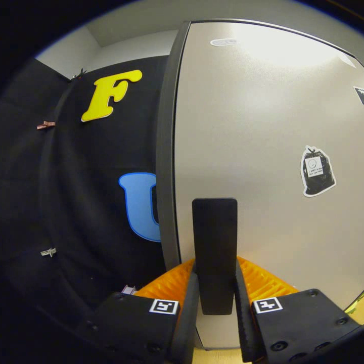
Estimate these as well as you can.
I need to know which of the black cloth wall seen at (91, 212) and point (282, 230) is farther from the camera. The black cloth wall seen at (91, 212).
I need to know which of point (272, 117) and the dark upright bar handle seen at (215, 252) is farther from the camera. Point (272, 117).
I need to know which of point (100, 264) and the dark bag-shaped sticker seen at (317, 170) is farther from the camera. Point (100, 264).
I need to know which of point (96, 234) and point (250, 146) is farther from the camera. Point (96, 234).
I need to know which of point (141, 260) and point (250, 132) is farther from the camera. Point (141, 260).
